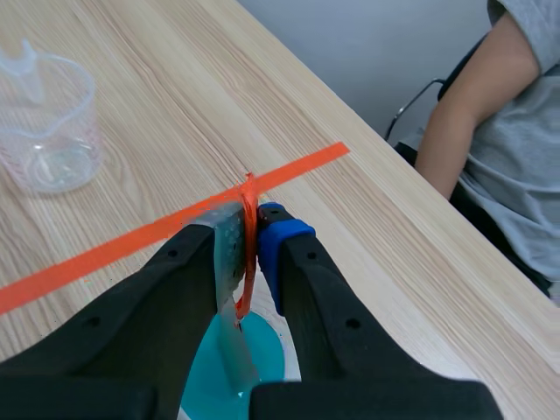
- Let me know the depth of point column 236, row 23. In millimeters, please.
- About 536 millimeters.
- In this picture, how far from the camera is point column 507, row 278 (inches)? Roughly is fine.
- About 15 inches.
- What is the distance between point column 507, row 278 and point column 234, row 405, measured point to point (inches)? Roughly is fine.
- About 13 inches.
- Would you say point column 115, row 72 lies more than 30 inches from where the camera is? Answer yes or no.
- No.
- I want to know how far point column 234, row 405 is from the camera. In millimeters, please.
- About 223 millimeters.
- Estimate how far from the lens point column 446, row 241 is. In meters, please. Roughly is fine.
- About 0.39 meters.
